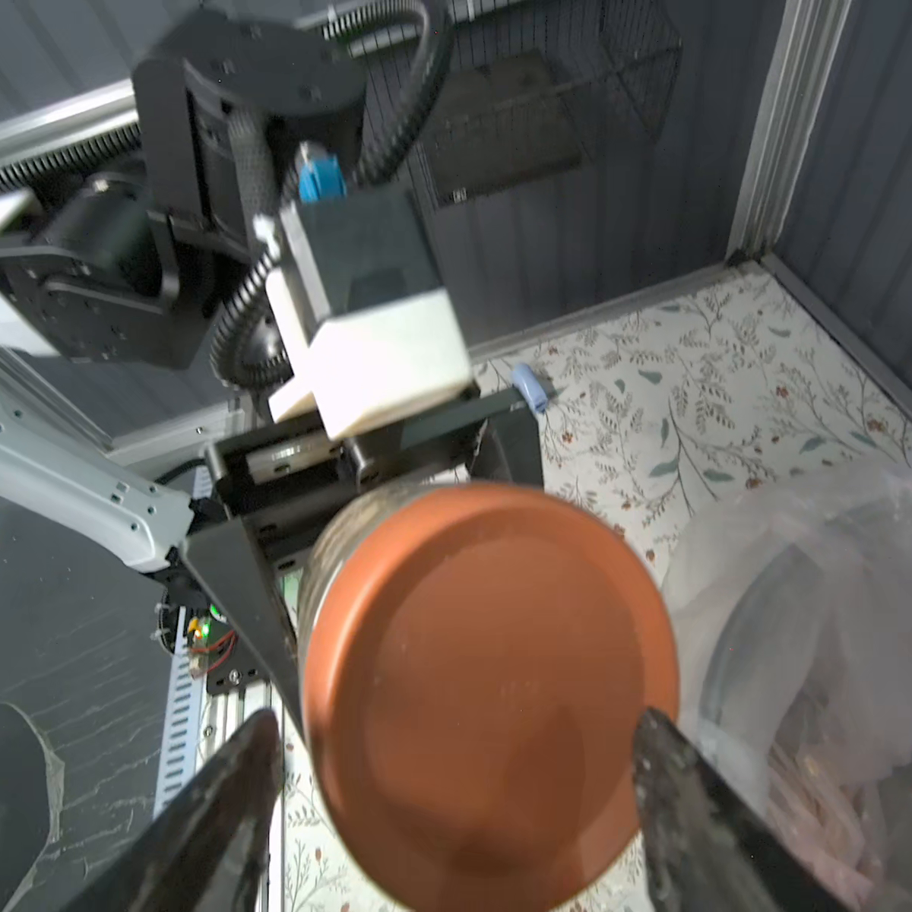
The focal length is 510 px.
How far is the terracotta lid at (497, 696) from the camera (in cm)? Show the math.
True size ~ 7.7 cm
Edges: (303, 696), (678, 696)
Size in the image = 678 - 303 = 375 px
Depth = focal length * true size / size in the image = 510 * 7.7 / 375 = 10.5 cm
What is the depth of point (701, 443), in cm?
57.6
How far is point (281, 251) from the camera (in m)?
0.111
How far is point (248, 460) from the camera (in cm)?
17.1
